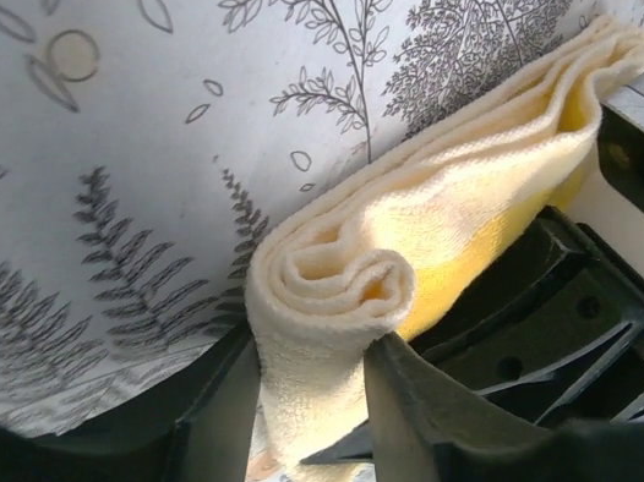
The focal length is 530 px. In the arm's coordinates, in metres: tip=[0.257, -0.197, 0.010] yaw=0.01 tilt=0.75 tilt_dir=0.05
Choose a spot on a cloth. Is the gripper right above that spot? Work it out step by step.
Cloth: at (364, 266)
Where the gripper would land: (283, 302)
Offset right in the image ≈ 0.008 m
Offset up in the image ≈ 0.028 m
Image right, in the arm's axes = (cos(yaw), sin(yaw)) = (cos(0.01), sin(0.01)) = (1.000, 0.010)
Image up, in the arm's axes = (-sin(yaw), cos(yaw)) = (-0.010, 1.000)
Move = offset right × image right + offset up × image up = 0.008 × (1.000, 0.010) + 0.028 × (-0.010, 1.000) = (0.008, 0.028) m
Target = tip + move = (0.257, -0.197) + (0.008, 0.028) = (0.265, -0.169) m
Length of the move = √(0.008² + 0.028²) = 0.029 m
Lined up (within 0.02 m)? 0.029 ≥ 0.02, so no
